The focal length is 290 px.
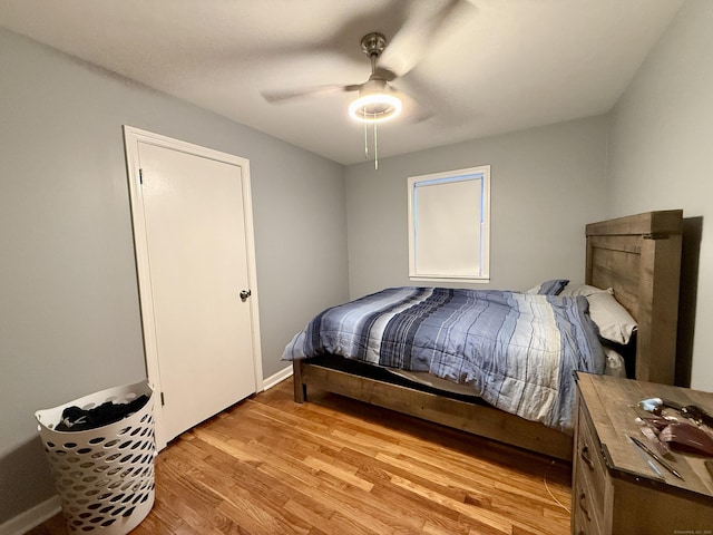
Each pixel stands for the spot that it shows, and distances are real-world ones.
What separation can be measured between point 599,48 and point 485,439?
246 cm

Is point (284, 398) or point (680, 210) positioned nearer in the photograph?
point (680, 210)

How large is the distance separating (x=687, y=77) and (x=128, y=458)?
3124 mm

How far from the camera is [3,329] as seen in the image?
134 cm

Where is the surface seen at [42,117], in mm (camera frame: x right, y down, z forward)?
(-1598, -763, 1470)

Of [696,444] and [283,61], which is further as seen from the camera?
[283,61]

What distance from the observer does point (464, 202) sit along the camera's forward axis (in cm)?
325

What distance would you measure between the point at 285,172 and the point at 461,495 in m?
2.89

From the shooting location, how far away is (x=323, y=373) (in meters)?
2.29

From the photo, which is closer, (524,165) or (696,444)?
(696,444)

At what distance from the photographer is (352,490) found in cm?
155

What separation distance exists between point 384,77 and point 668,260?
5.76 feet

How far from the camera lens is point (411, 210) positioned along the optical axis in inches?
139

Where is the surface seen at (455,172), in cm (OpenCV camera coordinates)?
(110, -107, 323)

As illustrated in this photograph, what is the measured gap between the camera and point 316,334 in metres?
2.24

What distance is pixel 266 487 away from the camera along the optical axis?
1.58 m

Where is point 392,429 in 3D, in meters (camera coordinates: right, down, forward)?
(0.26, 1.15, 2.05)

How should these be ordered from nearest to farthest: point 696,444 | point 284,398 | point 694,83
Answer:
1. point 696,444
2. point 694,83
3. point 284,398

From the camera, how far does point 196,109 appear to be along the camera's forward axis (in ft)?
7.09

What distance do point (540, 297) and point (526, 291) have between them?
2.39 feet

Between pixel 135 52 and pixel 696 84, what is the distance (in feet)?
8.86

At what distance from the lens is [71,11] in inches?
50.3

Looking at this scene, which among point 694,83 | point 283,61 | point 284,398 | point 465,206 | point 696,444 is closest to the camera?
point 696,444
